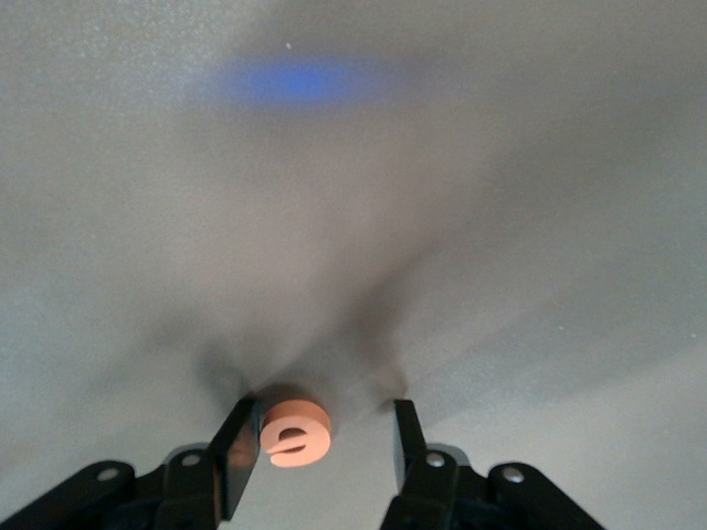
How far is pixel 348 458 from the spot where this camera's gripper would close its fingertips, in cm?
2.1

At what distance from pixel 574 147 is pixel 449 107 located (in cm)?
3.9

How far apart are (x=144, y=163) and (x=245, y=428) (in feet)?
0.29

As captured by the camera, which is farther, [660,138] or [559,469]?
[559,469]

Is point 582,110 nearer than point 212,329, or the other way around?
point 582,110

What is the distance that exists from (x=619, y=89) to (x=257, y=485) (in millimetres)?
188

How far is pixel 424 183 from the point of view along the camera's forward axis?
0.12 m

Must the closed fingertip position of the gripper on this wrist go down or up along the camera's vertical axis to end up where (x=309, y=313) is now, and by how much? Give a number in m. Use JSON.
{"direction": "up", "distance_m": 0.045}

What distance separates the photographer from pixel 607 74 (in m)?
0.11

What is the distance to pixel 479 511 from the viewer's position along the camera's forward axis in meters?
0.10

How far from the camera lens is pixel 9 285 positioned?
130 millimetres

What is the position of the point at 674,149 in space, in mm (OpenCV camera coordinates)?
(91, -34, 121)

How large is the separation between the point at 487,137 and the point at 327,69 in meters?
0.05

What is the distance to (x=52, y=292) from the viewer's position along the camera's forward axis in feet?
0.43

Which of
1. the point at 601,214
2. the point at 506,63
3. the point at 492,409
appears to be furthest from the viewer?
the point at 492,409

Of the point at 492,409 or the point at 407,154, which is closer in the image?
the point at 407,154

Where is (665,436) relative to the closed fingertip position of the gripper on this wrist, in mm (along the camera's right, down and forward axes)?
(139, 11, 11)

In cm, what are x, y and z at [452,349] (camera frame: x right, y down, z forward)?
(3.4, 2.9, 14.9)

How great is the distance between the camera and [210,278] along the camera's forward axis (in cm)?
13.2

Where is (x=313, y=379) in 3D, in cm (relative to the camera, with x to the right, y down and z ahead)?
(-1.5, 4.0, 15.2)

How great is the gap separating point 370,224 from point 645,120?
0.268 ft

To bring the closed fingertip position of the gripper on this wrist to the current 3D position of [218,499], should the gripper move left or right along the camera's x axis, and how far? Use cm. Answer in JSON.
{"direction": "left", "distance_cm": 2.4}

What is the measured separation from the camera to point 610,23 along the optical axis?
0.348 ft

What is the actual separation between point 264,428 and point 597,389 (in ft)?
0.41

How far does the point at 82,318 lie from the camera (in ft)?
0.45

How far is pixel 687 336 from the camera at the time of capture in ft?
0.50

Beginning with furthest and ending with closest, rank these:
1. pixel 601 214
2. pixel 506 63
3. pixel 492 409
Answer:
pixel 492 409, pixel 601 214, pixel 506 63
